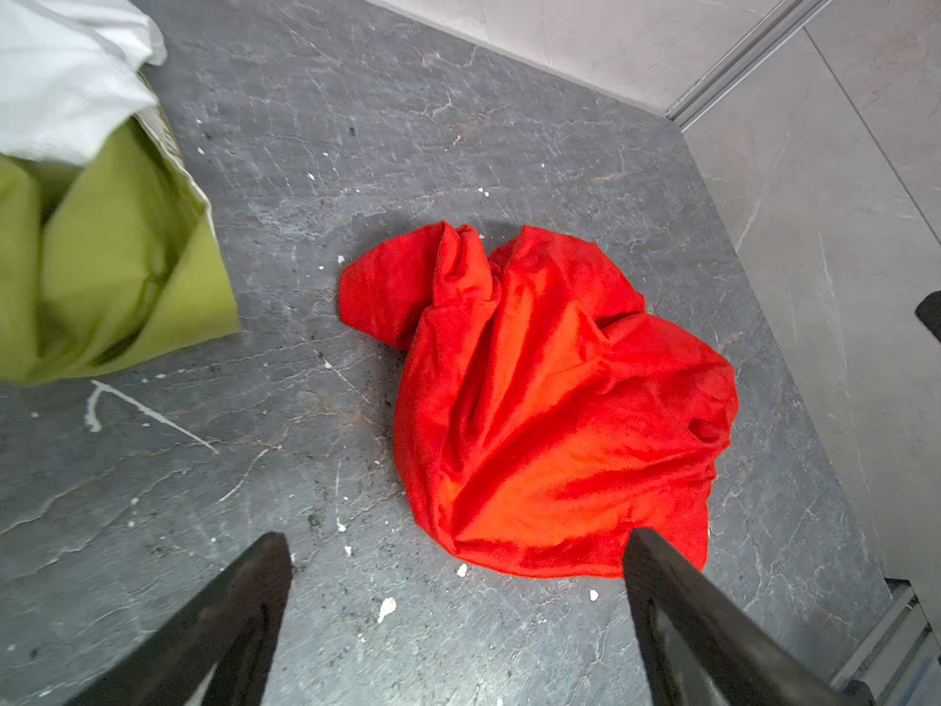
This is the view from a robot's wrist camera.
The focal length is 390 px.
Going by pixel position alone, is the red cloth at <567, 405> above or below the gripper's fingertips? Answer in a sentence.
The red cloth at <567, 405> appears above the gripper's fingertips in the picture.
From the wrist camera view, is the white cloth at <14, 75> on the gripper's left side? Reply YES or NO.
YES
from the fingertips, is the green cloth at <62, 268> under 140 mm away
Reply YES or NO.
NO
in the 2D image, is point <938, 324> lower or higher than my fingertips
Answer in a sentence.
In the 2D image, point <938, 324> appears higher than the fingertips.
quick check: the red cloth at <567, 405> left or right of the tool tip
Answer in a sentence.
With the gripper as reference, the red cloth at <567, 405> sits to the right.
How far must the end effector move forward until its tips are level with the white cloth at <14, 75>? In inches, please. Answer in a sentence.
The remaining forward travel before the fingers are even with the white cloth at <14, 75> is 5.9 in.
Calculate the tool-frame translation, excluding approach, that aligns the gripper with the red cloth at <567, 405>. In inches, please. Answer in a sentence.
To line the gripper up with the red cloth at <567, 405> in its own frame, it should move 3.3 in to the right and 3.5 in down.
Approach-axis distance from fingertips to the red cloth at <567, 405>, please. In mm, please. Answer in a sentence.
The approach-axis offset between the TCP and the red cloth at <567, 405> is 179 mm.
